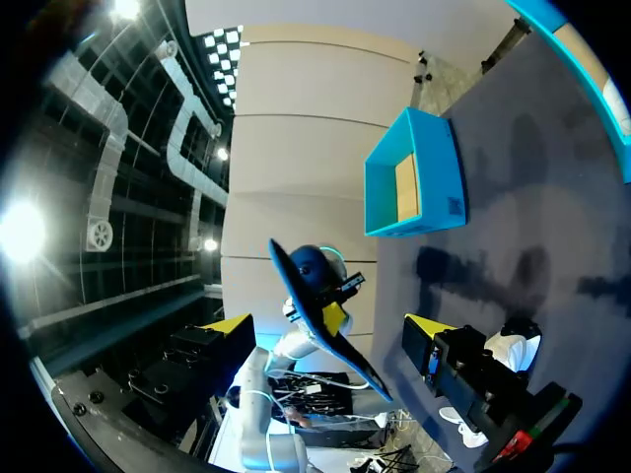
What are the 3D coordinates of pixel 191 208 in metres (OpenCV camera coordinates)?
(-3.582, -0.881, 4.496)

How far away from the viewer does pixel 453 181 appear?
417mm

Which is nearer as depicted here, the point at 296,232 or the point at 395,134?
the point at 395,134

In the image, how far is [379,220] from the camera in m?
0.768

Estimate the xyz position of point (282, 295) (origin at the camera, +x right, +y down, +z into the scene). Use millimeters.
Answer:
(-453, 510, 1923)

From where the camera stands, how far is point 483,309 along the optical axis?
0.341 metres

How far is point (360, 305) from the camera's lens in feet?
6.705

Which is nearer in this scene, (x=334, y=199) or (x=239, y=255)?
(x=239, y=255)

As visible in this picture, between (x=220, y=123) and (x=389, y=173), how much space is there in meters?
5.656

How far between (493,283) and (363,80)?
2.080 meters

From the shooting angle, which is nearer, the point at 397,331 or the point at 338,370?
the point at 397,331

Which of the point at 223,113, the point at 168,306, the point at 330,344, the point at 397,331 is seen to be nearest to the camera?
the point at 330,344

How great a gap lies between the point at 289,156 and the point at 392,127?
5.092ft

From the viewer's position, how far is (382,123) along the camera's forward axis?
6.171 ft

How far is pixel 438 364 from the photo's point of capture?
6.6 cm

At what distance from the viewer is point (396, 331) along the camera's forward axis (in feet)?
2.416

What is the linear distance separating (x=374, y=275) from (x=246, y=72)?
7.839 feet

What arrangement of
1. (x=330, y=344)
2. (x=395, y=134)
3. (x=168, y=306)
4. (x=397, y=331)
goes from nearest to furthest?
(x=330, y=344) < (x=395, y=134) < (x=397, y=331) < (x=168, y=306)

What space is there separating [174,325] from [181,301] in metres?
0.694

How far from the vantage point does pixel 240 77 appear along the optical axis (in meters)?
1.369

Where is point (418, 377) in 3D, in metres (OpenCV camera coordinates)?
(0.292, 0.445, 0.529)

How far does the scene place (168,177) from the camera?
342.9 cm

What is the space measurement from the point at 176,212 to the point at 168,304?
7.321 feet
